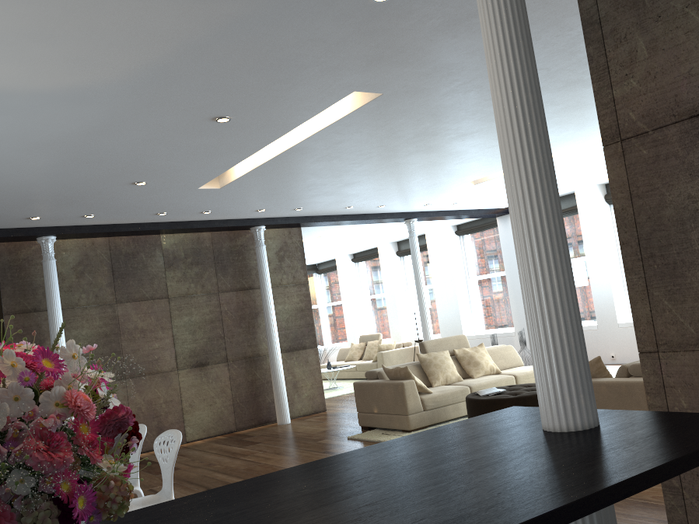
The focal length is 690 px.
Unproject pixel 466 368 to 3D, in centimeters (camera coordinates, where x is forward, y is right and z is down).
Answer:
(889, 151, 138)

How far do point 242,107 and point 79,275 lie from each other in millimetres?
4902

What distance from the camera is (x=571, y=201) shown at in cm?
1227

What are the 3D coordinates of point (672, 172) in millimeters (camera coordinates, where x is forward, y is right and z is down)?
(3116, 1443, -401)

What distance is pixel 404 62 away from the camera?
4581mm

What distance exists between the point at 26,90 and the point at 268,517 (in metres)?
3.43

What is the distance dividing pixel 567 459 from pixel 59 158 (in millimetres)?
4979

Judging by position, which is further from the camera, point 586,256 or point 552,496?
point 586,256

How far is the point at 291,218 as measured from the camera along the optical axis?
33.8 feet

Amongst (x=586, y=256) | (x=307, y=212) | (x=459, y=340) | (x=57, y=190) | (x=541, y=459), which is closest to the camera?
(x=541, y=459)

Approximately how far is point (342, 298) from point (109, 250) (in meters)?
9.31

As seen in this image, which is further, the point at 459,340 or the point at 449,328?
the point at 449,328

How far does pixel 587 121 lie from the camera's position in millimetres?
7020

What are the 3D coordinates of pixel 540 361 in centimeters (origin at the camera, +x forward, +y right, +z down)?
(221, 61, 32)

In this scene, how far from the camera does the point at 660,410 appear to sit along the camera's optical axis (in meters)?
3.24

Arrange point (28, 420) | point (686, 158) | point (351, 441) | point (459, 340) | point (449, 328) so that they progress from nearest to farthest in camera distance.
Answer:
point (28, 420)
point (686, 158)
point (351, 441)
point (459, 340)
point (449, 328)

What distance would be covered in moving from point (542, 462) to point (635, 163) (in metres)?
1.94

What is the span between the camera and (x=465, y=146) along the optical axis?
733 cm

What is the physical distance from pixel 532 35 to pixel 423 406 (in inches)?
181

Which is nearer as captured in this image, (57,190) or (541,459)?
(541,459)

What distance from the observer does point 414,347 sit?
555 inches

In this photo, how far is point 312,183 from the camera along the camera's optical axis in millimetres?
8053

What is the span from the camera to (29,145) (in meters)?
5.14
